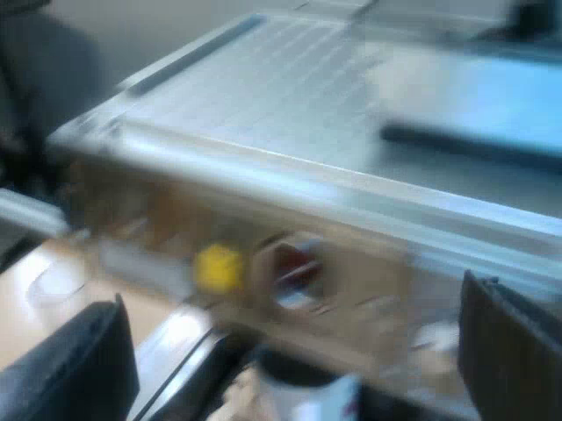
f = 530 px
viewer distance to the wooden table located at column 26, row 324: 62.4 cm
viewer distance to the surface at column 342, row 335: 26.5 cm
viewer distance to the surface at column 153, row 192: 27.1 cm
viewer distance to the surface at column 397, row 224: 21.5 cm
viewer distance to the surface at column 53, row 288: 52.2 cm
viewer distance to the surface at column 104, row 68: 164.7 cm
